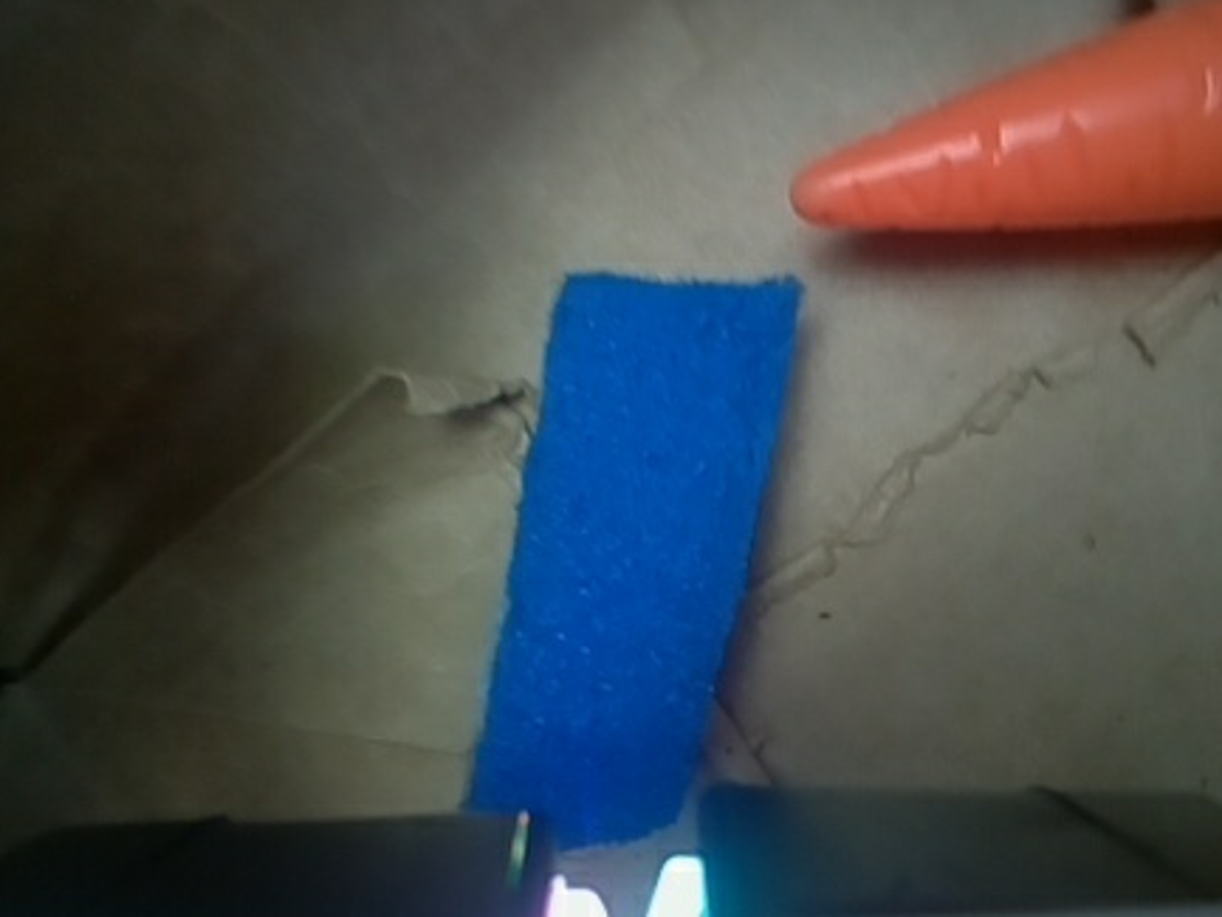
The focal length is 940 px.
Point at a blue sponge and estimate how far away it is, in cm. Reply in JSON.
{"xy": [664, 393], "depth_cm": 10.5}
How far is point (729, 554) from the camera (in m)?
0.108
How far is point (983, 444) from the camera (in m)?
0.124
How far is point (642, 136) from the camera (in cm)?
12.5
